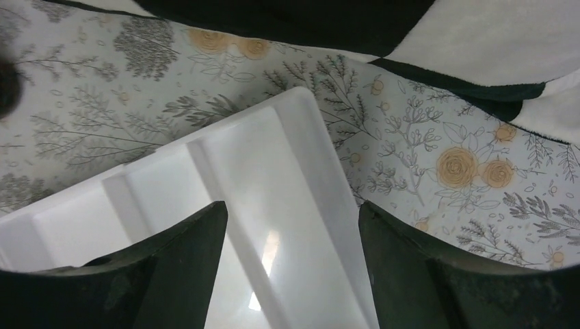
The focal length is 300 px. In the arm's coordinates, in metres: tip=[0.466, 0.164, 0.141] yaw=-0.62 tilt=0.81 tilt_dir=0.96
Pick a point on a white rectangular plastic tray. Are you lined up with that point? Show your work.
White rectangular plastic tray: at (258, 162)
Where the gripper would land if lowered straight down: (293, 177)
Offset right in the image ≈ -0.033 m
Offset up in the image ≈ 0.015 m
Image right, in the arm's axes = (cos(yaw), sin(yaw)) = (cos(-0.62), sin(-0.62)) = (0.814, -0.581)
Image up, in the arm's axes = (-sin(yaw), cos(yaw)) = (0.581, 0.814)
Move = offset right × image right + offset up × image up = -0.033 × (0.814, -0.581) + 0.015 × (0.581, 0.814) = (-0.018, 0.031) m
Target = tip + move = (0.466, 0.164) + (-0.018, 0.031) = (0.448, 0.195) m
Distance to move = √((-0.018)² + 0.031²) = 0.036 m
Lined up (within 0.02 m)? 0.036 ≥ 0.02, so no
